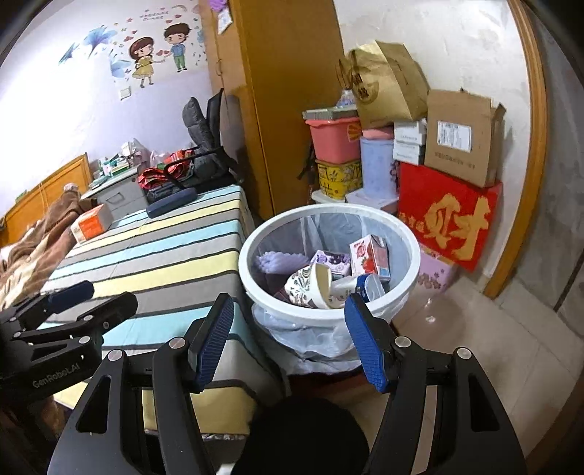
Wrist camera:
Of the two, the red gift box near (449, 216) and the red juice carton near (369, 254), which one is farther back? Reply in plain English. Of the red gift box near (449, 216) and the red juice carton near (369, 254), the more distant from the viewpoint is the red gift box.
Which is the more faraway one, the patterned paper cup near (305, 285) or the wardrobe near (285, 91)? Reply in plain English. Comparing the wardrobe near (285, 91) and the patterned paper cup near (305, 285), the more distant object is the wardrobe.
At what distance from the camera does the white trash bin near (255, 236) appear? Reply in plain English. The white trash bin near (255, 236) is at a depth of 32.8 centimeters.
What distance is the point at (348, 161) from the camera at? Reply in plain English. Along the camera's viewing axis, the point at (348, 161) is 92.0 centimeters out.
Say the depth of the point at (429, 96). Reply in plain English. The depth of the point at (429, 96) is 48.2 centimeters.
